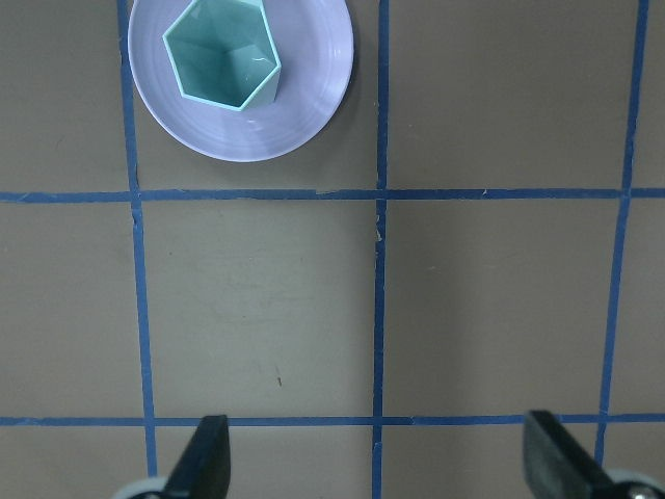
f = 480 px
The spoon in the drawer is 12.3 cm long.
> How far is the plate at (313, 88) to pixel (569, 50)? I need it in cm.
24.5 centimetres
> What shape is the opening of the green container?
The opening of the green container has five sides, like a pentagon.
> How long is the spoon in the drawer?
The spoon in the drawer is 12.3 cm long.
> How far is the plate at (313, 88) from where the picture was taken? I need it in cm.
45.6 centimetres
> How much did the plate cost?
The photo can't tell me that.
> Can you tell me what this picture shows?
A hollow green container sits on a pale plate on a grayish-brown surface marked with a grid of blue lines, with dark gripper fingers at the bottom edge.
